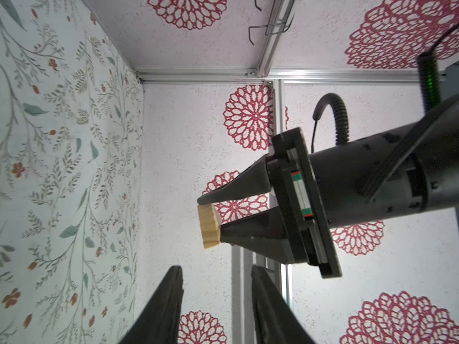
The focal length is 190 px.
**Question:** State the lateral offset of the tan ribbed triangular block at <208, 216> with respect to the gripper tips. In centimeters, please.
**Answer:** 0.6 centimetres to the left

**Question:** With 4.2 centimetres more along my pointing direction, would I still be short of the tan ribbed triangular block at <208, 216>?
**Answer:** Yes

